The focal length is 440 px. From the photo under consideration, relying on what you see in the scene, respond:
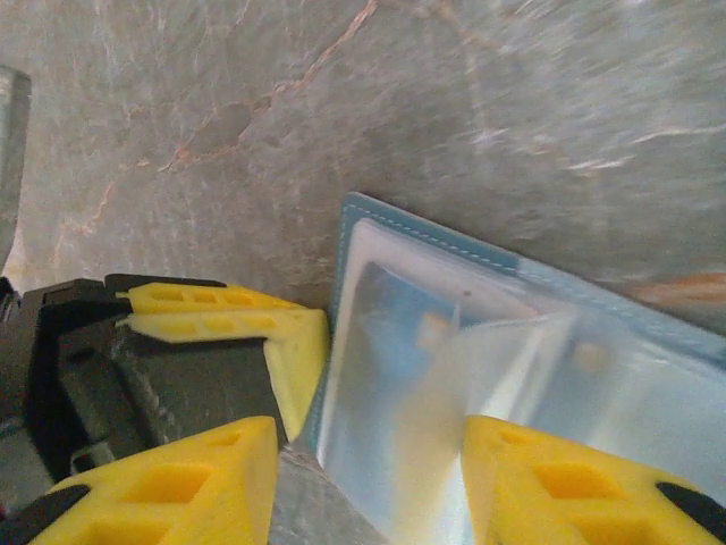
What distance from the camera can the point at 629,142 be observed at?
8.9 centimetres

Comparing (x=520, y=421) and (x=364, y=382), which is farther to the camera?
(x=364, y=382)

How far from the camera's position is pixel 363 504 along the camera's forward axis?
0.148 metres

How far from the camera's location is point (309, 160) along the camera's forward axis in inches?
5.96

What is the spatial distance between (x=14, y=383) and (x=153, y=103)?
0.166m

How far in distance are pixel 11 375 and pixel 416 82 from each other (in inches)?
4.56

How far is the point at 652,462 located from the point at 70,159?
0.362 meters

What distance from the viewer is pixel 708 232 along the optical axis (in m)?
0.084

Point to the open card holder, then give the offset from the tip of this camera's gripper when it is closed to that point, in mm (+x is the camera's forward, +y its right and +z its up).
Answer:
(454,329), offset (24, 23, 19)

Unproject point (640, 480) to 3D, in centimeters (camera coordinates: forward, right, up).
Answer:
(6.4, 4.0, -3.1)

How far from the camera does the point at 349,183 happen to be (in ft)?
0.463

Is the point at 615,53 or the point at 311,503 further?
the point at 311,503

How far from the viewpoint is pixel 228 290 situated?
0.515 ft

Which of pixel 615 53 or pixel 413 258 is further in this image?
pixel 413 258

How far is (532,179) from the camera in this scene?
0.104 metres

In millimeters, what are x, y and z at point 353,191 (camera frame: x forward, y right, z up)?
(141, -5, 25)

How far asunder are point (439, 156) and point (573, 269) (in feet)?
0.146

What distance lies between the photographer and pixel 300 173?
0.155 metres
